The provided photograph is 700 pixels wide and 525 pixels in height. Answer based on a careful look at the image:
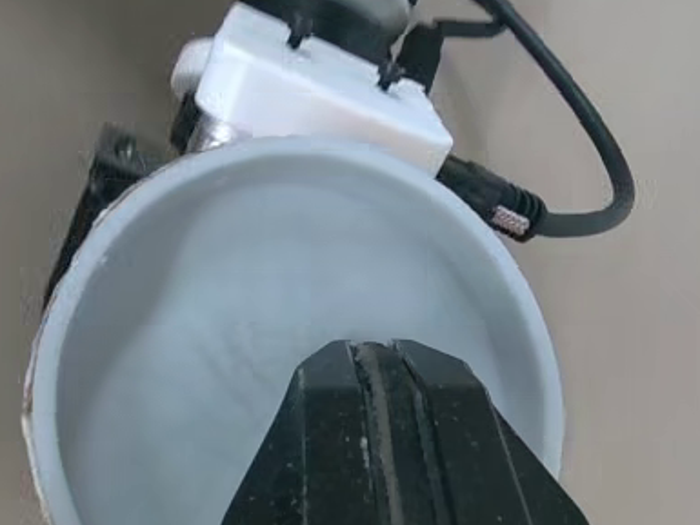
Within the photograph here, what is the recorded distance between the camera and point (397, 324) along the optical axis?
0.107 m

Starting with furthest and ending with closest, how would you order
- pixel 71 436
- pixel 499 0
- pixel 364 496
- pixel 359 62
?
pixel 499 0, pixel 359 62, pixel 71 436, pixel 364 496

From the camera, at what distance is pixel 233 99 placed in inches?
4.96

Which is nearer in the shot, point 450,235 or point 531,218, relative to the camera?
point 450,235

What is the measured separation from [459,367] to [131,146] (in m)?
0.120

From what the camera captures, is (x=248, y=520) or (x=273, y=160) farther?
(x=273, y=160)

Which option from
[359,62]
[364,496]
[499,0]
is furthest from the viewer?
[499,0]

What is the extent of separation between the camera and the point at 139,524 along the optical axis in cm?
8.6

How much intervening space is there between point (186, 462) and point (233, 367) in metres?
0.015

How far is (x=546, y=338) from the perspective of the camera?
10.5cm

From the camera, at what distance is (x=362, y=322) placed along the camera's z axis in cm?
10.7

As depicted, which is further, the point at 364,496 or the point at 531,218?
the point at 531,218

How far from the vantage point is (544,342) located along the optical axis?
105mm

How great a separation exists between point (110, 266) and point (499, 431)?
0.159 feet

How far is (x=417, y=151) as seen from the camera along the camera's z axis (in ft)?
0.422

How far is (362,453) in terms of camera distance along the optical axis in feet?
0.214

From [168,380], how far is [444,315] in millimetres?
41

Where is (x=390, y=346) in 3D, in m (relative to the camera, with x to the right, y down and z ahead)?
(0.005, 0.011, 0.093)

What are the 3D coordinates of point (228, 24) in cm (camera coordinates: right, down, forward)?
(-2.4, -4.7, 14.1)

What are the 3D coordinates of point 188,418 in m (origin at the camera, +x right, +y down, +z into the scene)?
(-0.022, 0.021, 0.096)

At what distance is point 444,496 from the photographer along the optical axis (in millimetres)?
62

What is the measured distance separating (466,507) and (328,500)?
12 mm
